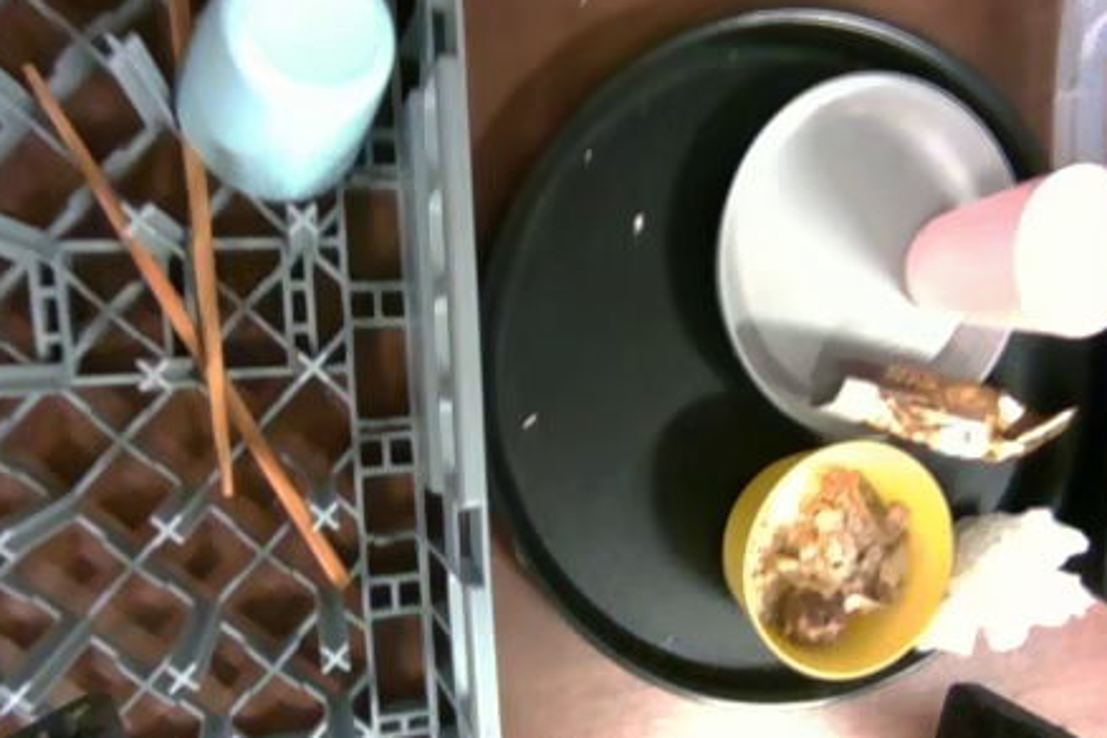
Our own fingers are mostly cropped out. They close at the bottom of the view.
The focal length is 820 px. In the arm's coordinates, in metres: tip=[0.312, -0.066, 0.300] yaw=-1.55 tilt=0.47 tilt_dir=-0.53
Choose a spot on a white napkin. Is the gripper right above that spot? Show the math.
White napkin: at (1017, 592)
Spot straight below the gripper: (371, 478)
Gap right in the image ~ 0.307 m
Gap up in the image ~ -0.057 m
Image right, in the arm's axes = (cos(yaw), sin(yaw)) = (cos(-1.55), sin(-1.55)) = (0.021, -1.000)
Image up, in the arm's axes = (-sin(yaw), cos(yaw)) = (1.000, 0.021)
Move = gap right * image right + gap up * image up = 0.307 * (0.021, -1.000) + (-0.057) * (1.000, 0.021) = (-0.051, -0.308) m
New position = tip + move = (0.312, -0.066) + (-0.051, -0.308) = (0.261, -0.374) m
Distance to move = sqrt((-0.051)**2 + (-0.308)**2) = 0.312 m
Lined up (within 0.02 m)? 0.312 >= 0.02, so no
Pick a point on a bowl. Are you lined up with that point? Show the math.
Bowl: at (880, 633)
Spot straight below the gripper: (371, 478)
Gap right in the image ~ 0.258 m
Gap up in the image ~ -0.084 m
Image right, in the arm's axes = (cos(yaw), sin(yaw)) = (cos(-1.55), sin(-1.55)) = (0.021, -1.000)
Image up, in the arm's axes = (-sin(yaw), cos(yaw)) = (1.000, 0.021)
Move = gap right * image right + gap up * image up = 0.258 * (0.021, -1.000) + (-0.084) * (1.000, 0.021) = (-0.079, -0.260) m
New position = tip + move = (0.312, -0.066) + (-0.079, -0.260) = (0.233, -0.326) m
Distance to move = sqrt((-0.079)**2 + (-0.260)**2) = 0.272 m
Lined up (within 0.02 m)? 0.272 >= 0.02, so no
